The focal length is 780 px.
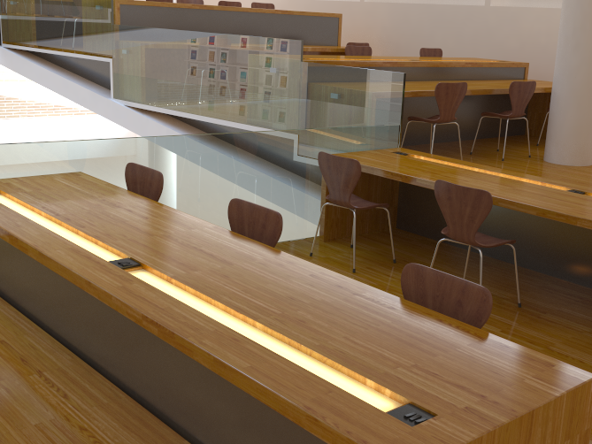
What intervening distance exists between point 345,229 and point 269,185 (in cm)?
69

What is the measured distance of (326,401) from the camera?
1.88 m

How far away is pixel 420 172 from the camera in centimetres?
483

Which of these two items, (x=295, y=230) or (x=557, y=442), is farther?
(x=295, y=230)

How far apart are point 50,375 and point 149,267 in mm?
486

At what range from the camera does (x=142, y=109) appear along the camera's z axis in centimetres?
841

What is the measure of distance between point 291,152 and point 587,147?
293 cm

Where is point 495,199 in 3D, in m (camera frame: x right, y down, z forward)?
(1.09, -0.12, 4.24)

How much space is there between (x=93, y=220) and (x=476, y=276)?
8.00ft

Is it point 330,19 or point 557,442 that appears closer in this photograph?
point 557,442

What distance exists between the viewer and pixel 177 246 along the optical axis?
122 inches

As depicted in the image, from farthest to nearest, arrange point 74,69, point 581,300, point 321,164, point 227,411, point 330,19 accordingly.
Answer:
point 330,19 → point 74,69 → point 321,164 → point 581,300 → point 227,411

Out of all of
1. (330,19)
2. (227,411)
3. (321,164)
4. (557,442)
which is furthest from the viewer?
(330,19)

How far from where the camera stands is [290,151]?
5252 millimetres

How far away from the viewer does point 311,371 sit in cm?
209

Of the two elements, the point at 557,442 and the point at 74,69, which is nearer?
the point at 557,442

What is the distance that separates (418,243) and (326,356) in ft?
11.3

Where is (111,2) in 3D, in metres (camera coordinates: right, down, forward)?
(-1.89, -2.27, 8.30)

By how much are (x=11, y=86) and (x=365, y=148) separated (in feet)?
37.0

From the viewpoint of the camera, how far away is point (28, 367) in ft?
9.00

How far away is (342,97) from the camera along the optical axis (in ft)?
20.2

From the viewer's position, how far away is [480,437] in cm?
174

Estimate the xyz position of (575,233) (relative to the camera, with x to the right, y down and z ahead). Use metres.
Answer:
(1.71, 0.07, 4.69)
